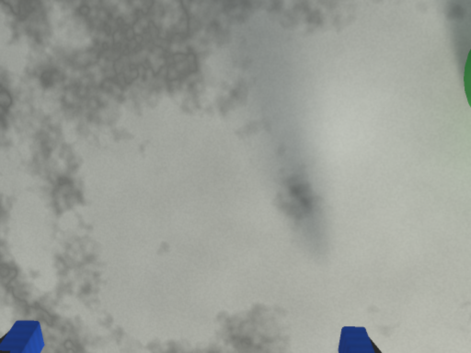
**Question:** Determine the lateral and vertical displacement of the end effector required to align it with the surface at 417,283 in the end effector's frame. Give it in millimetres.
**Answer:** You'd go 66mm to the right and 7mm up.

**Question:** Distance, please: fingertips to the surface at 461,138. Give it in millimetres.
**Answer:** Approximately 93mm.

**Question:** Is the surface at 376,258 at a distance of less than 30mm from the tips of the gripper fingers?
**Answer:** no

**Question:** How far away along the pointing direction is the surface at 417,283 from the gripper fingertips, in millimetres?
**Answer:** 13mm from the fingertips.

